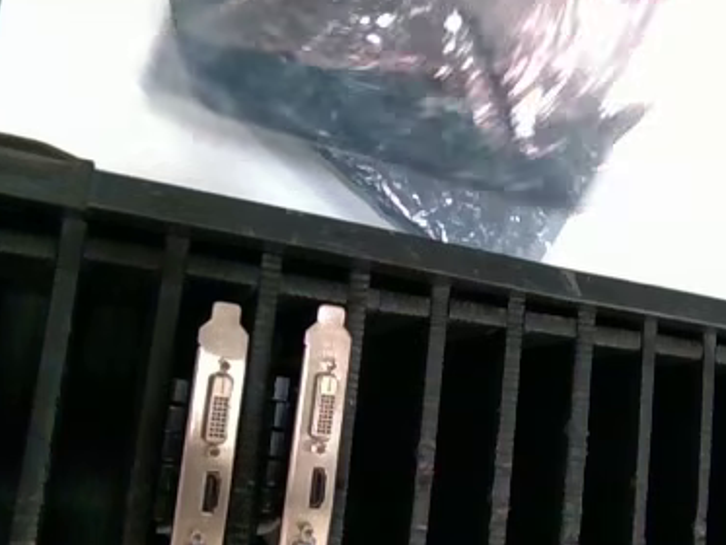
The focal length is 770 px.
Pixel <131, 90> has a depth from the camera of 0.437 m.
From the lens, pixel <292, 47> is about 0.456 m away.
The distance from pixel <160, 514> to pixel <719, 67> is 0.530 m.
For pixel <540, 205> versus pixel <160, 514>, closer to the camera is pixel <160, 514>.
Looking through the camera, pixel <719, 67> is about 0.592 m away.
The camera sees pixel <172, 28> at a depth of 0.445 m.
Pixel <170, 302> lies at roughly 0.301 m from the camera.
